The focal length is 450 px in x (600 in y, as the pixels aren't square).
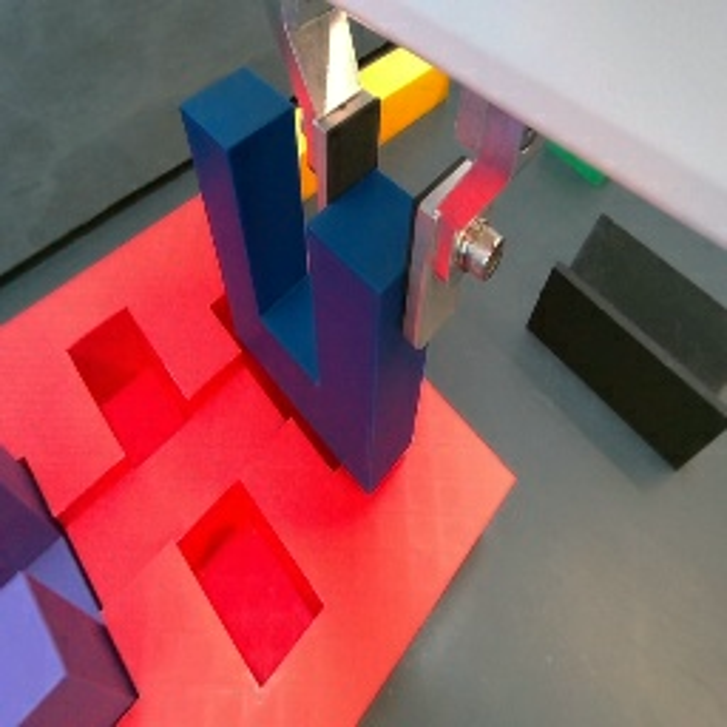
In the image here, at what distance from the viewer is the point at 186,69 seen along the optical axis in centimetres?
36.7

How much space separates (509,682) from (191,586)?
6.41 inches

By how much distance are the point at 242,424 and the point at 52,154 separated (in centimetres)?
23.1

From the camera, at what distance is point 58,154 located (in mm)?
323

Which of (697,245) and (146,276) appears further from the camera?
(697,245)

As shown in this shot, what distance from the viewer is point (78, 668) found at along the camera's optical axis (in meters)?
0.131

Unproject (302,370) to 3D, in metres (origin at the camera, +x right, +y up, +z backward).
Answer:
(-0.023, -0.001, -0.195)

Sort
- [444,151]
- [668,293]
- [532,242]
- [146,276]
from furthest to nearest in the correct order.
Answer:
1. [444,151]
2. [532,242]
3. [668,293]
4. [146,276]

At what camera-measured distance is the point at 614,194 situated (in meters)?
0.406

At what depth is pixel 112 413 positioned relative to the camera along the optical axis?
26.5 cm

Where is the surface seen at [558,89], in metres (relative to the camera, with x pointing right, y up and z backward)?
(0.030, 0.030, -0.064)

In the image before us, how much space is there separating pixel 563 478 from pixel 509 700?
10.7 cm

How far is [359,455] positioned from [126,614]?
0.350ft

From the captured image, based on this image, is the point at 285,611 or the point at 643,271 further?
the point at 643,271

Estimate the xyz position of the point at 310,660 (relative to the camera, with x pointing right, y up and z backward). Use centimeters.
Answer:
(-1.8, -8.9, -17.8)

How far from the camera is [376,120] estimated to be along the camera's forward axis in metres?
0.139

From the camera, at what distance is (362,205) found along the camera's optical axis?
141 millimetres

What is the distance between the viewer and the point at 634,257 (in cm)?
32.6

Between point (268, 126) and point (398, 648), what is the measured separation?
0.162 meters

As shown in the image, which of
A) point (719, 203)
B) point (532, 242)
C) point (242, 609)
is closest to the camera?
point (719, 203)

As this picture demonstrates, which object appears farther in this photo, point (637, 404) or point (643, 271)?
point (643, 271)

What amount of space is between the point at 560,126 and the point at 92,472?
215 mm

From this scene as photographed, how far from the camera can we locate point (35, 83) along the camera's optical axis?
31.2cm
